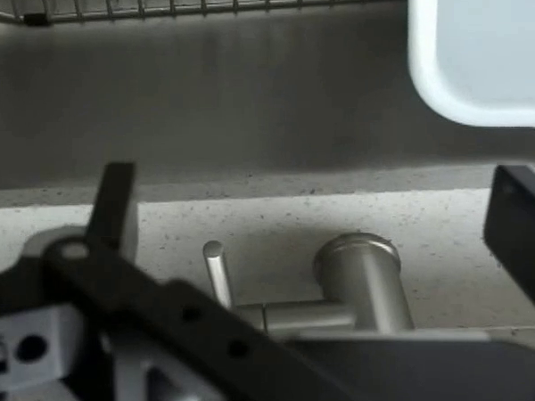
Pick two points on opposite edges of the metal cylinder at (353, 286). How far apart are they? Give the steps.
True size ≈ 4.5 cm
Opposite edges: (322, 293), (399, 277)
Apparent size = sqrt((399 - 322)^2 + (293 - 277)^2) = 79 px
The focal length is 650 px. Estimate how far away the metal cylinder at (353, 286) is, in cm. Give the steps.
Distance from the camera = focal length * true size / apparent size = 650 * 4.5 / 79 = 37.0 cm
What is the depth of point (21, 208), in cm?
39.9
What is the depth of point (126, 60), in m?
0.53
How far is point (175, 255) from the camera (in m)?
0.42
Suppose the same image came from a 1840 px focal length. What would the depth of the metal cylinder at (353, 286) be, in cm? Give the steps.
Distance from the camera = focal length * true size / apparent size = 1840 * 4.5 / 79 = 104.8 cm
